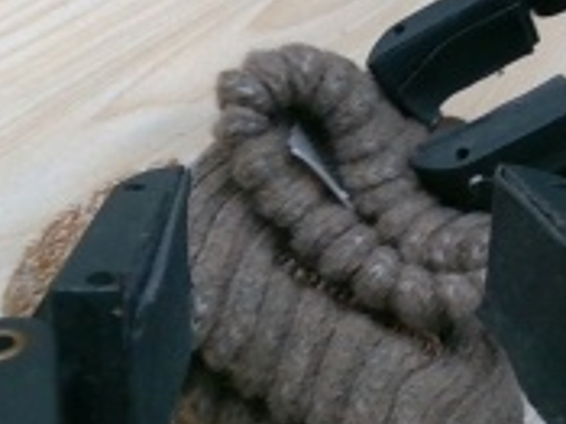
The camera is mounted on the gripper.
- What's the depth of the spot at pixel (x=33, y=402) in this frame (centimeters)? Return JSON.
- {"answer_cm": 6.3}
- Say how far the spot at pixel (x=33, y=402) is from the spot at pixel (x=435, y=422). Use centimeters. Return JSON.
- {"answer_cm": 10.0}
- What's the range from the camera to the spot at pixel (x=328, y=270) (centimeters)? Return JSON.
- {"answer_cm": 15.0}
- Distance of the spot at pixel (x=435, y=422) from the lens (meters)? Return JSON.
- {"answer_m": 0.144}
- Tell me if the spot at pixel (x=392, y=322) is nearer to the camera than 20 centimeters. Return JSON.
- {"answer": true}
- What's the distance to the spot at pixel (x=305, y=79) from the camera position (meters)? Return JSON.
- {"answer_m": 0.160}
